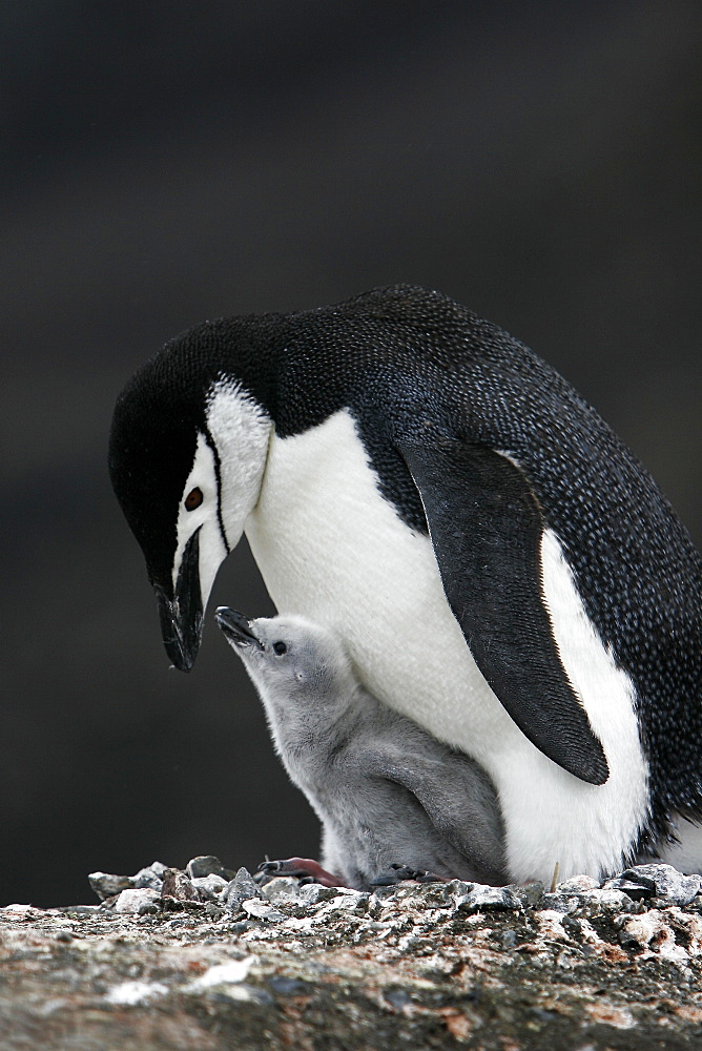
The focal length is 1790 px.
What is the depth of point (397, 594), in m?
1.017
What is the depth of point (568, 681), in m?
0.963
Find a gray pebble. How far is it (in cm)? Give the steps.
Location: (488, 900)
Endpoints: (456, 901), (518, 899)
Apparent span = √((518 − 456)² + (901 − 899)²) = 62 px
Real span ≈ 3.2 cm
Distance = focal length × real span ÷ apparent span = 1790 × 3.2 ÷ 62 = 92.4 cm
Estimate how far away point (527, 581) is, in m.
0.971
